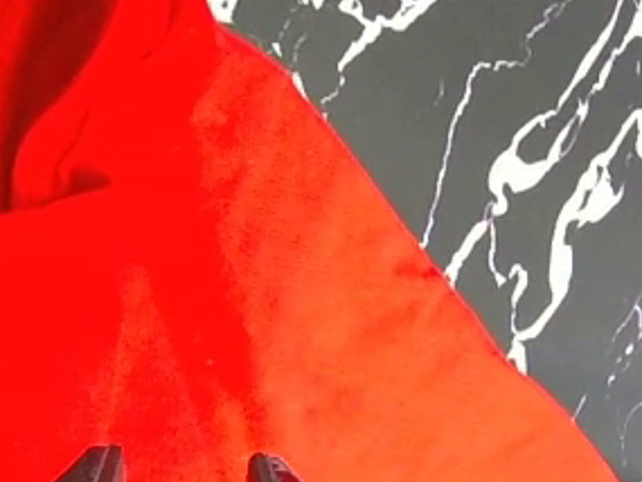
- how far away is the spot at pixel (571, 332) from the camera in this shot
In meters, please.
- I'd say 0.324 meters.
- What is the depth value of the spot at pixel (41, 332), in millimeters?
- Looks like 190 millimeters.
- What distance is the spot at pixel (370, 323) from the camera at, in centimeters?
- Around 25.3 centimeters.
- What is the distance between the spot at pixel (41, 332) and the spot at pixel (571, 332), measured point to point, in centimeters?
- It comes to 20.1 centimeters.
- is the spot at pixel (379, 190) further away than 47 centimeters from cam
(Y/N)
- N
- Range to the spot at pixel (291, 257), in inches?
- Maybe 9.1 inches.
